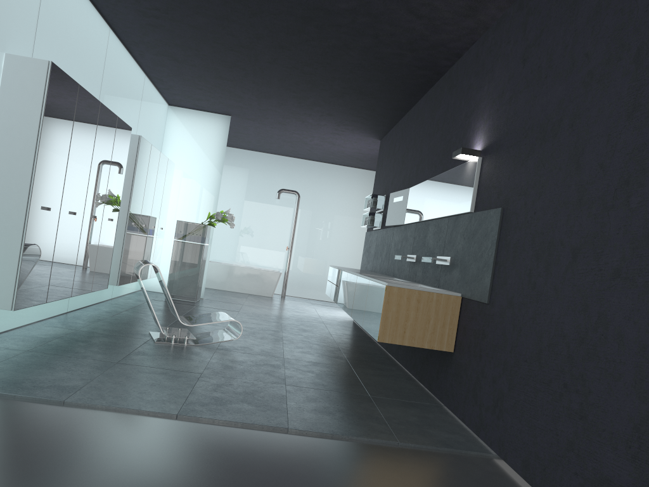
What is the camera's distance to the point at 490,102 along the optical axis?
5341 millimetres

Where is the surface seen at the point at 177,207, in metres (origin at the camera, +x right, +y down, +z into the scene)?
(-2.98, -0.97, 11.38)

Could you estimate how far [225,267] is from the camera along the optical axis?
14.1 meters

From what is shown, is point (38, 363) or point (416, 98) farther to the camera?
point (416, 98)

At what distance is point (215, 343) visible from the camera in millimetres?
6519

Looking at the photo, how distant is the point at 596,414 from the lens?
117 inches

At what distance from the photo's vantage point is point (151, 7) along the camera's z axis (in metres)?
6.52

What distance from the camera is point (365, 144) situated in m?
12.3

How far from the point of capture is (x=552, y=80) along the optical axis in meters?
4.10

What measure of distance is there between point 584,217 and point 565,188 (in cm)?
35

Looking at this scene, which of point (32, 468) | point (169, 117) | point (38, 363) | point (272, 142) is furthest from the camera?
point (272, 142)

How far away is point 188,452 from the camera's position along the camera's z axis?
3311mm

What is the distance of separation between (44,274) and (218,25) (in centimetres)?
352

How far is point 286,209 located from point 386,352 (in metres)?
8.02

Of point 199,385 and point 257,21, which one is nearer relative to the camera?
point 199,385

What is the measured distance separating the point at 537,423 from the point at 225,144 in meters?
9.19

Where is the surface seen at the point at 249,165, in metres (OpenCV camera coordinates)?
(-2.04, -2.46, 15.29)

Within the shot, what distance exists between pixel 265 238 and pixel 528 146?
11.5 meters

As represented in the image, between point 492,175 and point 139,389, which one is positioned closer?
point 139,389

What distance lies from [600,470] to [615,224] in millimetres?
1293

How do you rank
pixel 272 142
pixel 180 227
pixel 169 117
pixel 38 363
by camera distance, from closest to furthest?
1. pixel 38 363
2. pixel 180 227
3. pixel 169 117
4. pixel 272 142

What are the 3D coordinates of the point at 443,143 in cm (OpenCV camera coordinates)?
(144, -136, 680)

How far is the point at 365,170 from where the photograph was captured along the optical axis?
15564 mm
